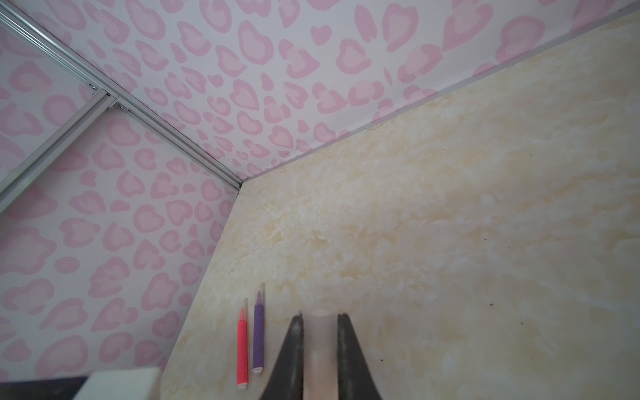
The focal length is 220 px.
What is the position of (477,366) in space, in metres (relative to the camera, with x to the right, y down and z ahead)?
(0.147, 0.143, 0.206)

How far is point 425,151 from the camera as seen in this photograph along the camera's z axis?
36.2cm

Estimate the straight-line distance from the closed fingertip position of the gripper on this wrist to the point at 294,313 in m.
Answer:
0.296

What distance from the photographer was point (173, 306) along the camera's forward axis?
0.618m

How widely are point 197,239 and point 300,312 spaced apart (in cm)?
48.8

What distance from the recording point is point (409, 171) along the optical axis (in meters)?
0.360

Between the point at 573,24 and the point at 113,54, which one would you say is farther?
the point at 113,54

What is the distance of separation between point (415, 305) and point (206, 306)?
0.476m

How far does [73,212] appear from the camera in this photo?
502 millimetres

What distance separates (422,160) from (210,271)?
1.846 ft

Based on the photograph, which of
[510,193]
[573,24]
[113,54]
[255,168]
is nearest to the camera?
[510,193]

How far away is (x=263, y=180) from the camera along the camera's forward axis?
26.68 inches

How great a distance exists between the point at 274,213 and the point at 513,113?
0.467 metres

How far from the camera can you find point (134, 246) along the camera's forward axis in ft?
1.889

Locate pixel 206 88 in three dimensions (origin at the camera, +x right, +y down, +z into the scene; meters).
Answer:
(-0.267, -0.254, 0.537)

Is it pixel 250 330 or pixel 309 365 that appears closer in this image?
pixel 309 365

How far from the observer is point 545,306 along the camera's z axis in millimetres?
198

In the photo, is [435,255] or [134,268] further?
[134,268]

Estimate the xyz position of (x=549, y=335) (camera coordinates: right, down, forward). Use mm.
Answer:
(196, 107, 189)

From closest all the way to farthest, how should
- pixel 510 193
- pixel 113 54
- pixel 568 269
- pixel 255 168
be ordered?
pixel 568 269, pixel 510 193, pixel 113 54, pixel 255 168

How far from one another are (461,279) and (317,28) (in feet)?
1.392

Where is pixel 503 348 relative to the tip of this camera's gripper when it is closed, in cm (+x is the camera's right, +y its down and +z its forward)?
(16.8, 7.4, 10.7)

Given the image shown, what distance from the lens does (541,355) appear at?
0.186 m

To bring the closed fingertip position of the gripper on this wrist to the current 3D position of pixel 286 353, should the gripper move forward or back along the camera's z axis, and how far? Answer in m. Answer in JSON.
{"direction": "back", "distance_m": 0.023}

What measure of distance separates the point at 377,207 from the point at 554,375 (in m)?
0.242

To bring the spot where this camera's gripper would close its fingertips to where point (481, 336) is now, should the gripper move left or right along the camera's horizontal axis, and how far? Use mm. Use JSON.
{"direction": "right", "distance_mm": 157}

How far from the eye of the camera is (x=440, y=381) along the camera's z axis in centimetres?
21.6
